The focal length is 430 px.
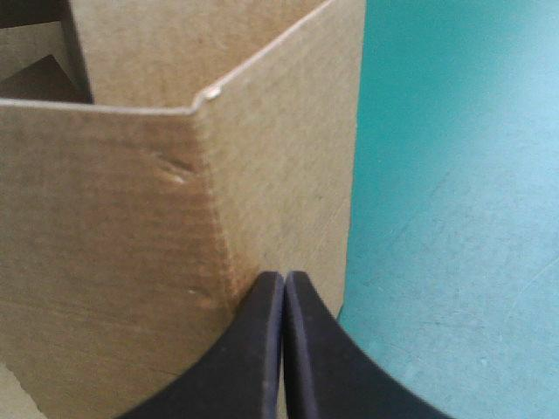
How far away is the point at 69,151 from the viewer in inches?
3.49

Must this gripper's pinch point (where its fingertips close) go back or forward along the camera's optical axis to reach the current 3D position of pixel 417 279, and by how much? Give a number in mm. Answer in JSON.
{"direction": "forward", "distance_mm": 136}

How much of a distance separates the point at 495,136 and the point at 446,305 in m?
0.144

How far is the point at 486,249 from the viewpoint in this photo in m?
0.266

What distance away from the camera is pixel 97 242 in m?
0.104

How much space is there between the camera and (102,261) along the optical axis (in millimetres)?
107

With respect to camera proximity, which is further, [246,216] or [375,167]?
[375,167]

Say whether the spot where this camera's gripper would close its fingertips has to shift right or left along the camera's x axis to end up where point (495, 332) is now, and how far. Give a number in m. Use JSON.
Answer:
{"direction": "right", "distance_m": 0.116}

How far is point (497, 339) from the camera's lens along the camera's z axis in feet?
0.765

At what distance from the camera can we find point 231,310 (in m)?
0.109

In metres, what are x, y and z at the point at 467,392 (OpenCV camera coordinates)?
(0.094, 0.101, 0.216)

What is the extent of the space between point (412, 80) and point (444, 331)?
0.762 feet

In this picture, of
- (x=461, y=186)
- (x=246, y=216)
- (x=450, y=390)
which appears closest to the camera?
(x=246, y=216)

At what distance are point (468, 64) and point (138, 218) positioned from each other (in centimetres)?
37.1

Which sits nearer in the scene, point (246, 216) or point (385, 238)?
point (246, 216)

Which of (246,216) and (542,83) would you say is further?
(542,83)

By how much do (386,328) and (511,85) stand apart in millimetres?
236

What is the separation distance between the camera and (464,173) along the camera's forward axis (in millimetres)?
304

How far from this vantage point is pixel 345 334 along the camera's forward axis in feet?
0.284

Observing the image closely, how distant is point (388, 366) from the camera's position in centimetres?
23.3

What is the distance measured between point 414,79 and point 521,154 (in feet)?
0.395

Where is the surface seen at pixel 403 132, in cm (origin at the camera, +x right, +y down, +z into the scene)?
(10.0, -4.6, 34.6)

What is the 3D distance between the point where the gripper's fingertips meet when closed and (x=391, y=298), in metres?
0.150

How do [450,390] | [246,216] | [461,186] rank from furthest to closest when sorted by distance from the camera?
1. [461,186]
2. [450,390]
3. [246,216]

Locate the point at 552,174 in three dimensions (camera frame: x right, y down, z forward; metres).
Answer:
(0.183, -0.010, 0.290)

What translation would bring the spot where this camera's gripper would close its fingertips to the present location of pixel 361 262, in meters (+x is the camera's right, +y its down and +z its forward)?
(0.051, 0.014, 0.151)
